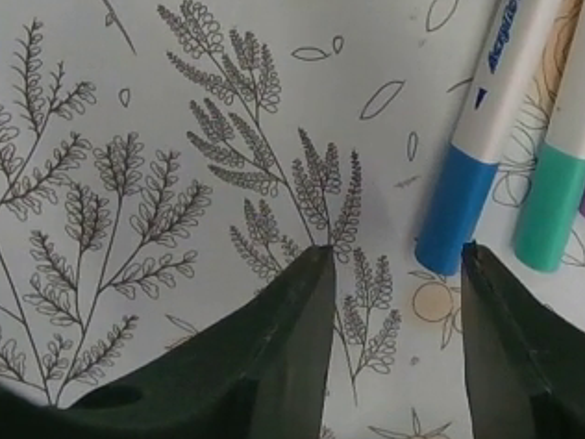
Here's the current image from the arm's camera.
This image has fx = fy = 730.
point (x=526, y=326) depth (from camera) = 4 in
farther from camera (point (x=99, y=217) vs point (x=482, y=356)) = point (x=99, y=217)
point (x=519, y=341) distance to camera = 4 in
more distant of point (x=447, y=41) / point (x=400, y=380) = point (x=400, y=380)
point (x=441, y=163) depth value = 7 in
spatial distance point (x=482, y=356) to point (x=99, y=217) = 4 in
